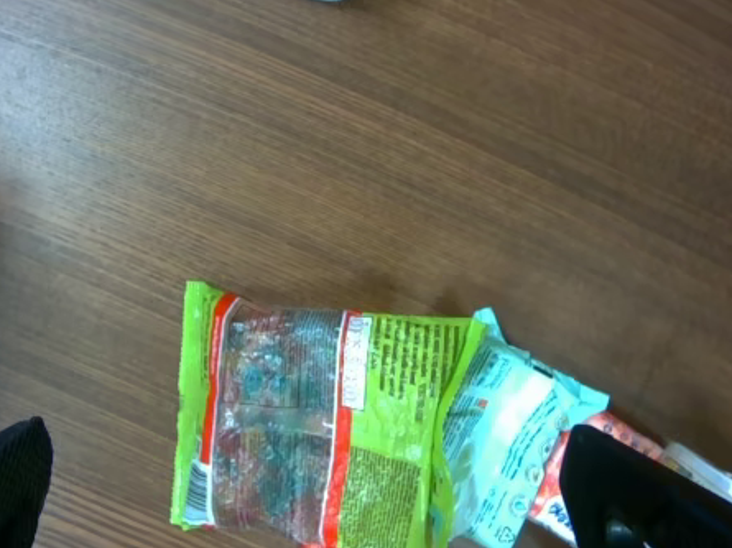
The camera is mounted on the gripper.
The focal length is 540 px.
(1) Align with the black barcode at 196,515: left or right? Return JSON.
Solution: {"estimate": "left"}
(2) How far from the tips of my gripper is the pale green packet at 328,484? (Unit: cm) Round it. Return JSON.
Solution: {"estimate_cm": 19}
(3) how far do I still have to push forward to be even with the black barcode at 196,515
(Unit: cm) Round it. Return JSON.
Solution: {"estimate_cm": 12}
